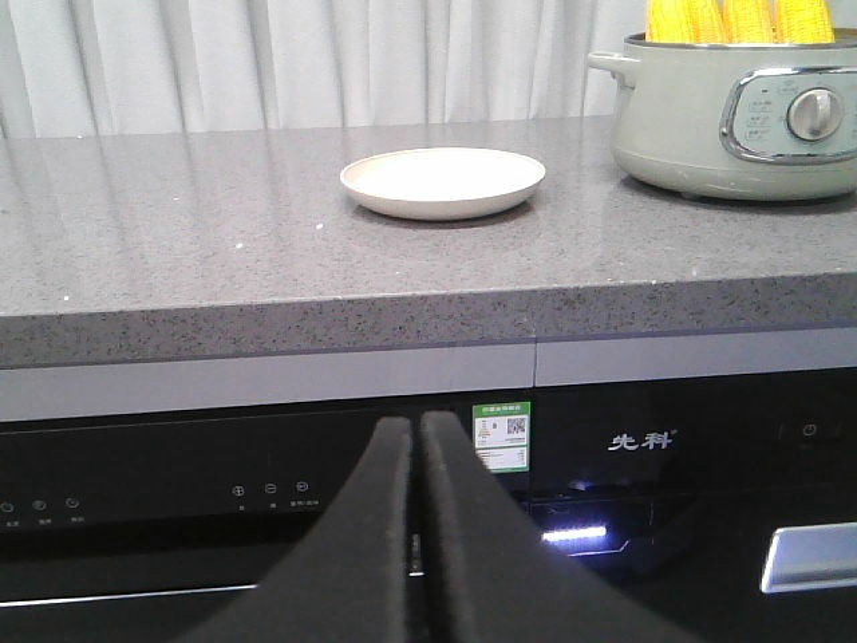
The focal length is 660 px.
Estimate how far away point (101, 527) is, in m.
0.525
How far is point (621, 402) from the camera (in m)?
0.511
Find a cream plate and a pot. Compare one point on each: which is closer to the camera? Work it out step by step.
Cream plate: at (435, 184), depth ≈ 68.0 cm
Pot: at (727, 121), depth ≈ 54.5 cm
Compare the depths: 54.5 < 68.0
Answer: pot
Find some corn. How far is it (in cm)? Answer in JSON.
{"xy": [817, 26], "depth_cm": 63.9}
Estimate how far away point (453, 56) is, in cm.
99.2
